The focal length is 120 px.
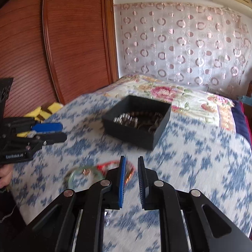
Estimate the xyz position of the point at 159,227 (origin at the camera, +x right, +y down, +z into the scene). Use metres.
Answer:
(0.048, 0.155, 0.128)

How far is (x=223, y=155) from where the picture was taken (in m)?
0.21

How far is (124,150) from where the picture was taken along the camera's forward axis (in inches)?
10.19

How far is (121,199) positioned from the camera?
6.7cm

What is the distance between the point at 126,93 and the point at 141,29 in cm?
147.5

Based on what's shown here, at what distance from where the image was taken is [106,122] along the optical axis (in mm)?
267

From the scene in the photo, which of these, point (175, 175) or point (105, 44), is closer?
point (175, 175)

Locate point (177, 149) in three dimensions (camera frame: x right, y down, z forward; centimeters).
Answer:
(11.4, 5.2, 24.5)

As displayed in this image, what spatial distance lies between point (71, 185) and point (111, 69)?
1.42 meters

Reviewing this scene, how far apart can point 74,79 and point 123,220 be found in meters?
1.11

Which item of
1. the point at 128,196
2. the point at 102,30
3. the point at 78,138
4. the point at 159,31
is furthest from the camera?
the point at 159,31

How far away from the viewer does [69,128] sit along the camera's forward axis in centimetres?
33.7

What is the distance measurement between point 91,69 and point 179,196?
128.3 cm

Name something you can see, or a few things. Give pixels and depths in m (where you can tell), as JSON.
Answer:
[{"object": "wooden wardrobe", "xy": [35, 58]}, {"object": "red bracelet", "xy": [111, 165]}, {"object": "box", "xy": [138, 133], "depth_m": 0.232}]

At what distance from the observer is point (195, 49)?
1.36m

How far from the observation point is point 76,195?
0.07 metres

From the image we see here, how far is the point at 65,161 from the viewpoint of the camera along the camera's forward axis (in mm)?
244

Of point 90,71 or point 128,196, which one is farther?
point 90,71
